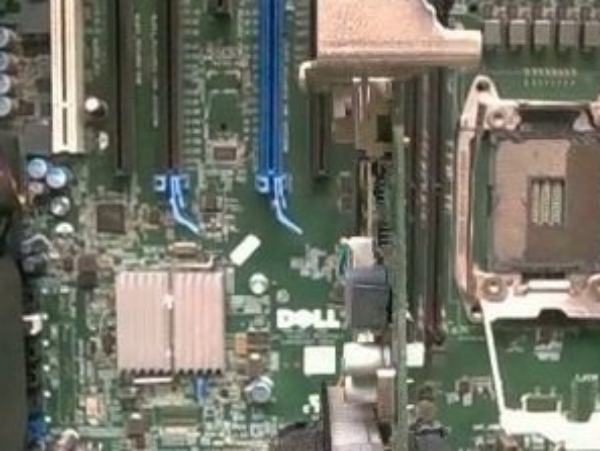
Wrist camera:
How far is the open CPU socket at pixel 550,203 from me, looking through this camera?
(1) 687 mm
(2) 332 mm
2

How far is the spot at 150,100 from where the picture was taken?
(1) 194 mm
(2) 115 mm
(3) 553 mm
(4) 327 mm
4

What depth does the camera see the spot at 497,253 at?
(1) 572 mm
(2) 1692 mm
(3) 984 mm
(4) 333 mm
4

How much distance separates the camera from the spot at 271,122?
(1) 584 mm
(2) 322 mm
2

depth from camera for the spot at 166,148
(1) 924 mm
(2) 547 mm
(3) 324 mm
3

Please compute the straight-line distance between the open CPU socket at pixel 550,203 and the spot at 152,407.
(1) 87 mm
(2) 189 mm
2

In three-dimensional space, how far apart are the spot at 150,100 and the spot at 166,148?
(1) 22 mm
(2) 42 mm
1

I want to know how far the spot at 455,361 is from the spot at 497,253.
(1) 219 mm
(2) 104 mm
(3) 49 mm
(4) 460 mm
3

